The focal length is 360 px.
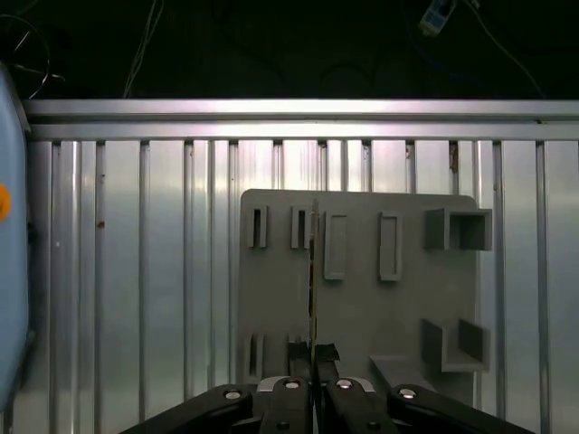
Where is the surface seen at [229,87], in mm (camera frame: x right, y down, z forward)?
(-194, -433, 1151)

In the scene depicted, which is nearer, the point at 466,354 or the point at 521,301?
the point at 466,354

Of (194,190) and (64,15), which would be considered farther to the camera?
(64,15)

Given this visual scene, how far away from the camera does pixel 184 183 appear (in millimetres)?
319

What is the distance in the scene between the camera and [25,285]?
28.0 centimetres

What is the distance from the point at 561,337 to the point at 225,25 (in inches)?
47.59

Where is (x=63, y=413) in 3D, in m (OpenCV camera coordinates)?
(-0.198, 0.169, 0.310)

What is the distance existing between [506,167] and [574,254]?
0.10 m

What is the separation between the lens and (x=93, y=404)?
310mm

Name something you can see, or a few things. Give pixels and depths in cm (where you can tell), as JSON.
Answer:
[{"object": "ribbed aluminium table", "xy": [137, 272], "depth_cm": 31.4}, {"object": "grey fixture plate", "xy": [362, 289], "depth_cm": 30.8}, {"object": "ram", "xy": [314, 272]}]

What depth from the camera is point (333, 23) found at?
3.794 ft

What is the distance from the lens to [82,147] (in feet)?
1.04

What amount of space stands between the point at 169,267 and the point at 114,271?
0.161 feet

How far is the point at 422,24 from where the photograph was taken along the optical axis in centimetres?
114.8

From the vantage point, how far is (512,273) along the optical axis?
318 mm

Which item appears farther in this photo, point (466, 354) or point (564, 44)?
point (564, 44)

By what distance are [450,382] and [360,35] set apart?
44.60 inches

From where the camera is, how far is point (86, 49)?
115.8 cm
